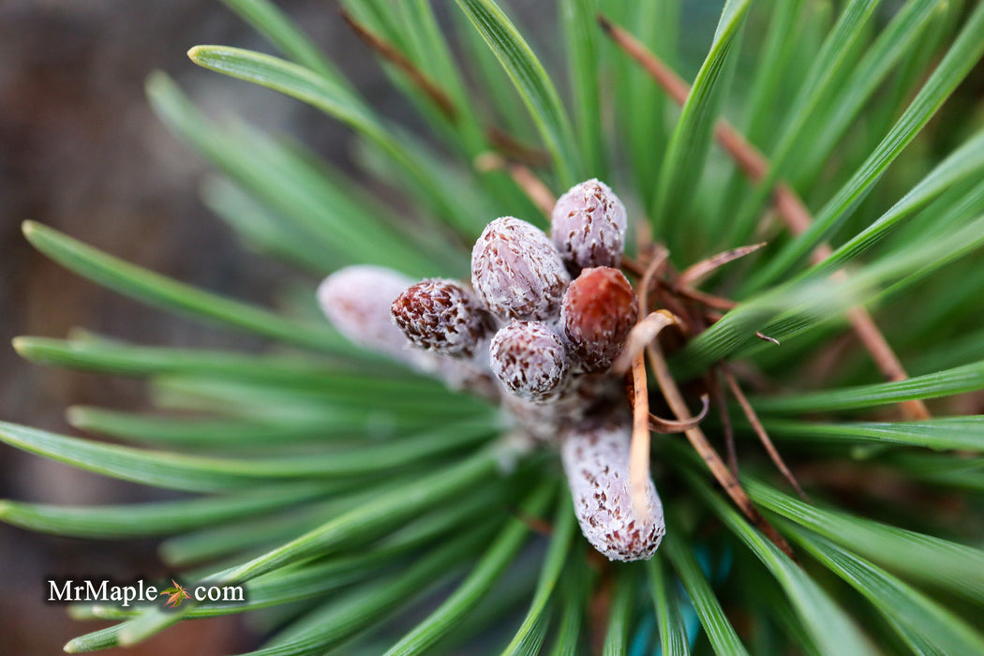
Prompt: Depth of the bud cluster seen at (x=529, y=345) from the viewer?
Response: It's roughly 51 millimeters from the lens.

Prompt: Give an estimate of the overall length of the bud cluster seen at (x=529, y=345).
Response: About 26 millimeters.

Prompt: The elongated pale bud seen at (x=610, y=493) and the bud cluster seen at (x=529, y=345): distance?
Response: Somewhere around 11 millimeters.

